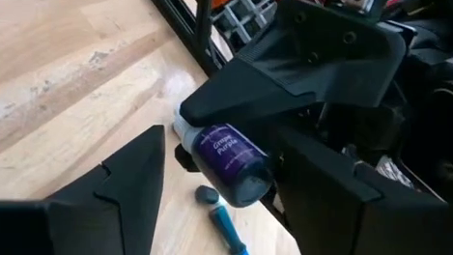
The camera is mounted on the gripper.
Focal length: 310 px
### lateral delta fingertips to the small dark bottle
right: 0.3 cm

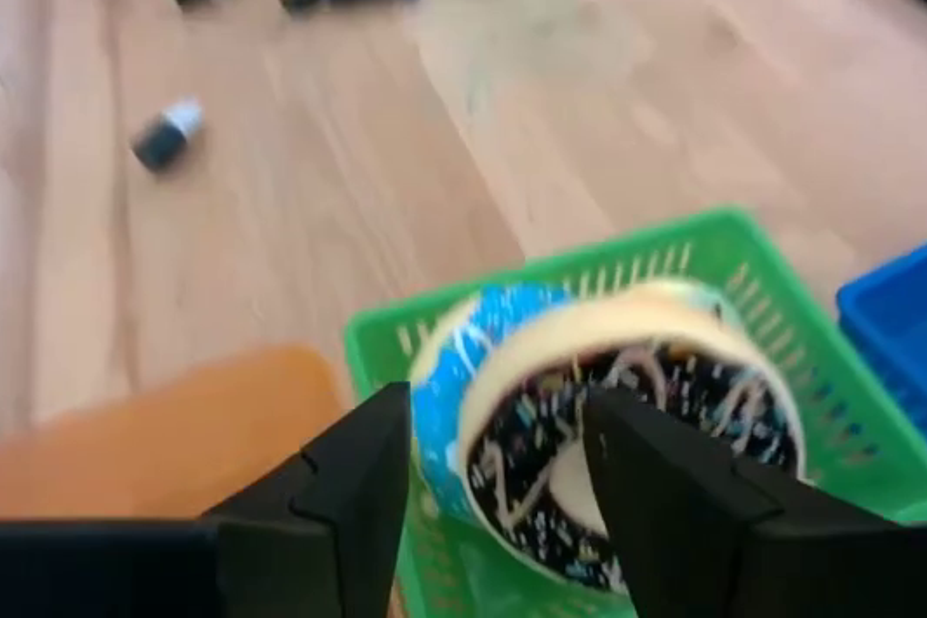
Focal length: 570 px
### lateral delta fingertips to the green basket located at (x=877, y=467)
right: 12.1 cm

